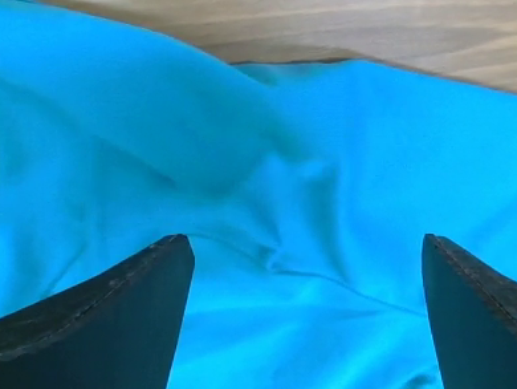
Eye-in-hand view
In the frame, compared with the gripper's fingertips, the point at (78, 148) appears higher.
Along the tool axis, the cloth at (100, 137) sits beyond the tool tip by 1.9 inches.
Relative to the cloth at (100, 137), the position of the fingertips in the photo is lower.
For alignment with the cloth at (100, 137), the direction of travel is left.
